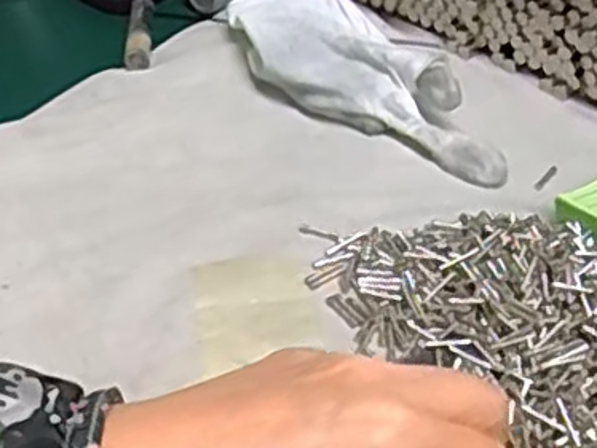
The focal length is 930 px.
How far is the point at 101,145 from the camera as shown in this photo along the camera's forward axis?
0.429 meters

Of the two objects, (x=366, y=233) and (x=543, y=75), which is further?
(x=543, y=75)

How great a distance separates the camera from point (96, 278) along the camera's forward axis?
37.3cm

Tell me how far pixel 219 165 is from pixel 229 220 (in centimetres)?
3.9

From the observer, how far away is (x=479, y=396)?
27.4 cm

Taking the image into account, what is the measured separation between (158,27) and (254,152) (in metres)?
0.110

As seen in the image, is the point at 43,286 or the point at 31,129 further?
the point at 31,129

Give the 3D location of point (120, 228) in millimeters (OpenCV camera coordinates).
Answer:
(-74, 2, 393)

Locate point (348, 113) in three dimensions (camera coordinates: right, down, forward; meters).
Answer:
(0.024, -0.052, 0.436)

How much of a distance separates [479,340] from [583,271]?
0.047m

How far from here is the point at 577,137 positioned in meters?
0.445

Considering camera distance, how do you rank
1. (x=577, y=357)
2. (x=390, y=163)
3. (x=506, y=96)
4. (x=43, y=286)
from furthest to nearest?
(x=506, y=96)
(x=390, y=163)
(x=43, y=286)
(x=577, y=357)

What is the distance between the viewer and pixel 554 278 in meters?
0.346

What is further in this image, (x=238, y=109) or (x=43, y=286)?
(x=238, y=109)

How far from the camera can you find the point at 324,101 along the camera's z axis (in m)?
0.442

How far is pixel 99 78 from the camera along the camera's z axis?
0.461 metres

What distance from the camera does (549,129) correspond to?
17.61 inches

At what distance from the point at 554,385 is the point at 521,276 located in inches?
1.85

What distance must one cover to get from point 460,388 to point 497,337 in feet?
0.239

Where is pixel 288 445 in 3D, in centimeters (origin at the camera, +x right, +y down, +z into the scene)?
(-0.3, 5.7, 24.2)

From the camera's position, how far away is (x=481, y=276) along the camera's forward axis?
358mm

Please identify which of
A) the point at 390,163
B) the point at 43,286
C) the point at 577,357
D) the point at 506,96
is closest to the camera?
the point at 577,357

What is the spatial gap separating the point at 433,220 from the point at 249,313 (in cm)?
8.9
